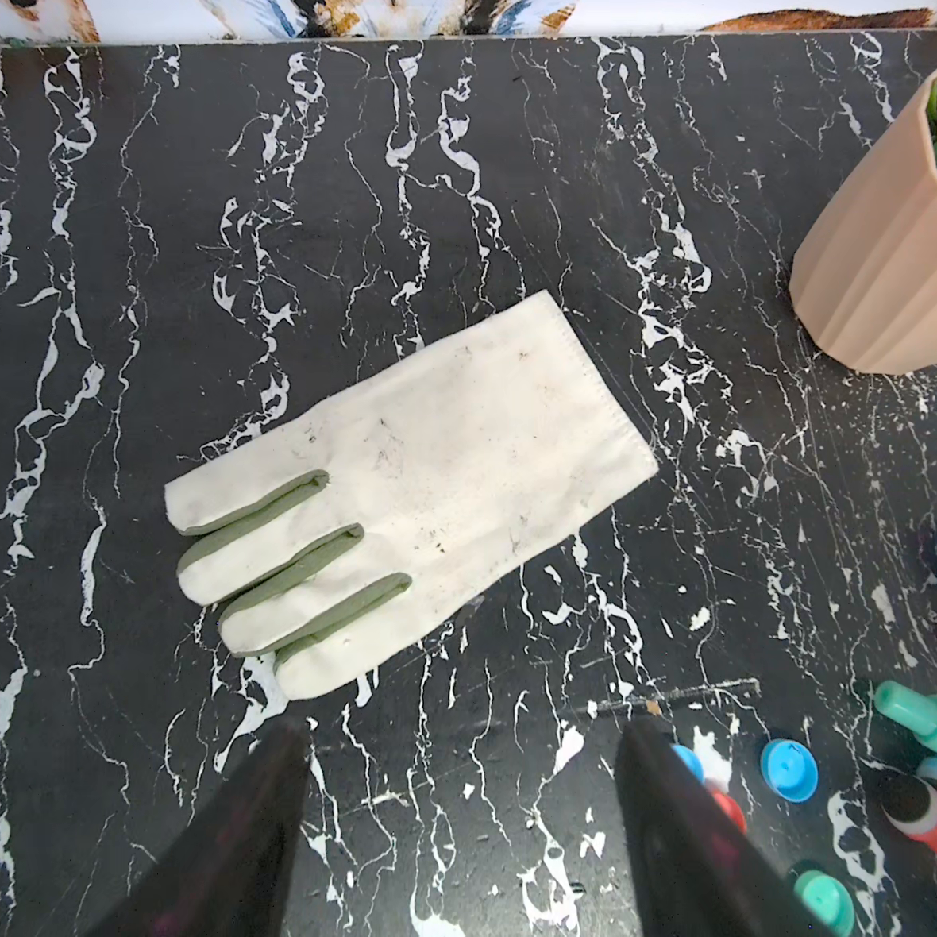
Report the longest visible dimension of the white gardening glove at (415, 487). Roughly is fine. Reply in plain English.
A ruler laid along the white gardening glove at (415, 487) would read about 25 centimetres.

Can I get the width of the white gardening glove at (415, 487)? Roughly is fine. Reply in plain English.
The white gardening glove at (415, 487) measures 13 centimetres across.

